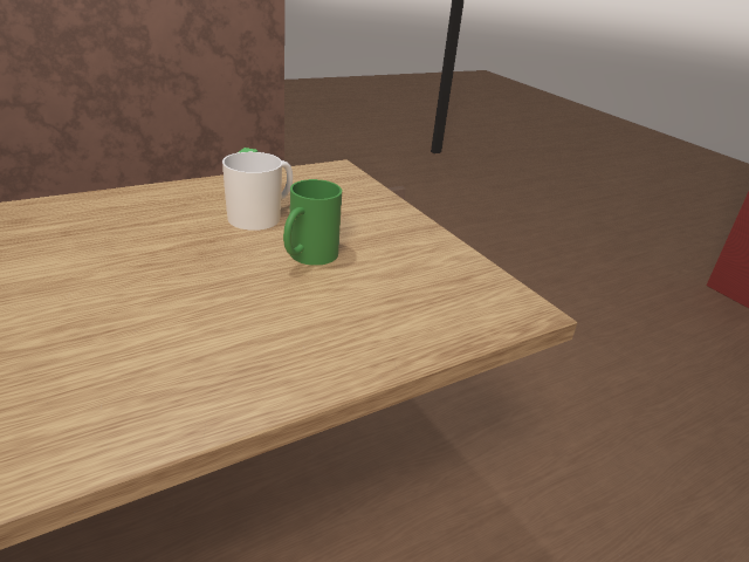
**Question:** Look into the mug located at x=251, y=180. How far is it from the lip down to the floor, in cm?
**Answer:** 8.8

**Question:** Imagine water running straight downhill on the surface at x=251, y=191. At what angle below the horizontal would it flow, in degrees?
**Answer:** 89

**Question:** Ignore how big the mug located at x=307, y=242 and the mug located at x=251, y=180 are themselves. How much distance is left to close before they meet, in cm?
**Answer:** 6.1

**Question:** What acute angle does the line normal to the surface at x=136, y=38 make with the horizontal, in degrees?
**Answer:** 0

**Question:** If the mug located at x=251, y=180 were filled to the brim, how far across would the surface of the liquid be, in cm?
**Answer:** 8.1

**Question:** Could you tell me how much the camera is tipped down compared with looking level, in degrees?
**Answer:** 31

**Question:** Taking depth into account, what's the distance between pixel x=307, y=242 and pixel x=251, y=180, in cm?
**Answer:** 13.1

